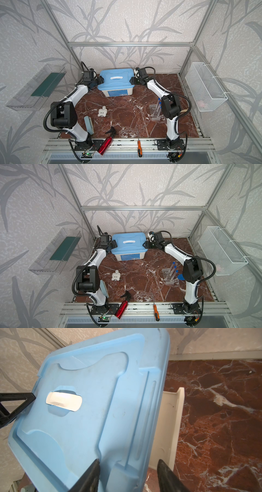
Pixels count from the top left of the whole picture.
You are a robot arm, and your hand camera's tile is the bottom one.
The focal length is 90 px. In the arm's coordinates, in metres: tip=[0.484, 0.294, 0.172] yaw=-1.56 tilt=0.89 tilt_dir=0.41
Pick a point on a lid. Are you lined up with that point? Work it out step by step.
Lid: pixel (85, 413)
Spot straight below the gripper: (126, 463)
Error right in the image ≈ -0.060 m
Error up in the image ≈ 0.057 m
Image right, in the arm's axes = (cos(yaw), sin(yaw)) = (cos(-1.56), sin(-1.56)) = (0.011, -1.000)
Image up, in the arm's axes = (-sin(yaw), cos(yaw)) = (1.000, 0.011)
Move = error right · image right + error up · image up = -0.060 · (0.011, -1.000) + 0.057 · (1.000, 0.011) = (0.056, 0.061) m
Target = tip + move = (0.484, 0.294) + (0.056, 0.061) = (0.540, 0.355) m
Length of the move = √(0.056² + 0.061²) = 0.083 m
Lined up (within 0.02 m)? 0.083 ≥ 0.02, so no
